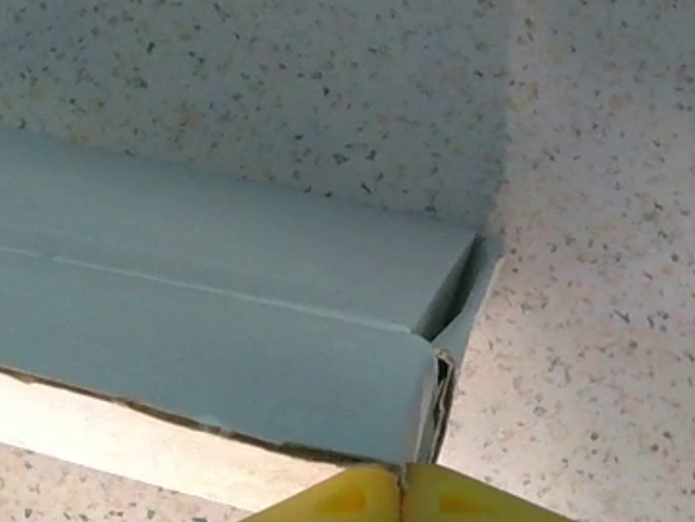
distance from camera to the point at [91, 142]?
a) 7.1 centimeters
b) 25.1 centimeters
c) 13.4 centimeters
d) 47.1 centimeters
b
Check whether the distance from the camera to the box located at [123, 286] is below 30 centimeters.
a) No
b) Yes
b
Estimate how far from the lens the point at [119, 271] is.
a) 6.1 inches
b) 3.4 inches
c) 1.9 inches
a
